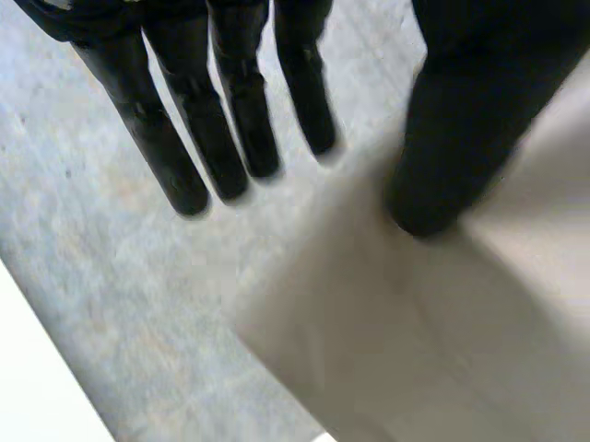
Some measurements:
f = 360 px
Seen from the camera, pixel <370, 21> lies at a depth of 499 mm.
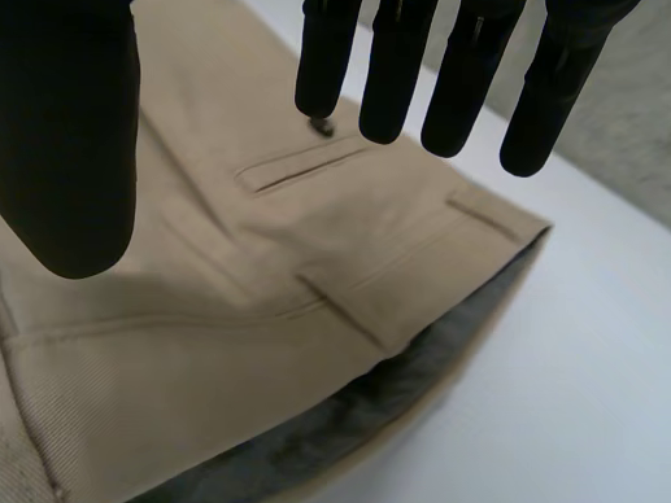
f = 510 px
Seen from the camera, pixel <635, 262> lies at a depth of 411 mm.
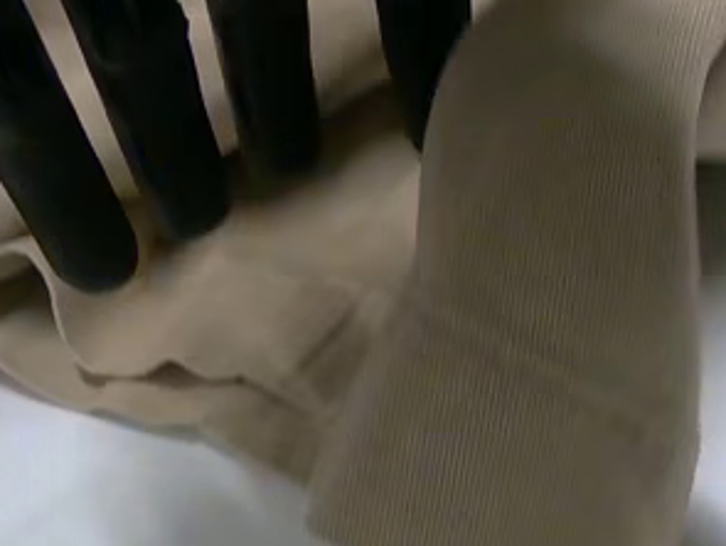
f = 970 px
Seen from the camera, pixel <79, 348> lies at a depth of 248 mm.
